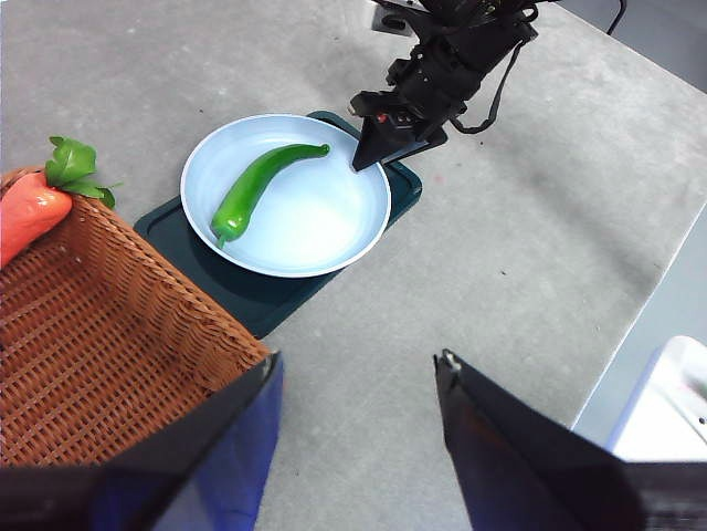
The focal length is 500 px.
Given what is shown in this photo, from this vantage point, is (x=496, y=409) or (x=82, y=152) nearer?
(x=496, y=409)

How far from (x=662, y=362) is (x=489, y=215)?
0.720 ft

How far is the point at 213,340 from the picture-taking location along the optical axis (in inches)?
14.32

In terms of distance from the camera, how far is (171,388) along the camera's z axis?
0.380 meters

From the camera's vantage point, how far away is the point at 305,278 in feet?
1.512

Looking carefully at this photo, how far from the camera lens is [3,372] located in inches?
14.34

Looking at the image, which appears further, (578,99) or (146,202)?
(578,99)

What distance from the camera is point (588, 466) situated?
63mm

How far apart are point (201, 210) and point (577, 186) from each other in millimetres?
426

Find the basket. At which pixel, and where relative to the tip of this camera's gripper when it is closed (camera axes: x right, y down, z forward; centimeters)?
[101, 332], offset (-20.3, 2.5, 26.1)

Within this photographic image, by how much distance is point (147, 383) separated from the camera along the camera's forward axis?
38.2cm

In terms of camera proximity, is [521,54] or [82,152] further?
[521,54]

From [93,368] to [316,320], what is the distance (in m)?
0.176

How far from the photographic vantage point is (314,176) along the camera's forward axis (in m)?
0.530

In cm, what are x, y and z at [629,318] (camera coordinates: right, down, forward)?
(26.8, 5.2, 50.5)

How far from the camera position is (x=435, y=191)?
553 mm

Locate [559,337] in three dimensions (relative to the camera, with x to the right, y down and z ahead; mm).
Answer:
(188, 68, 479)

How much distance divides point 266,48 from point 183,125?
0.170 m
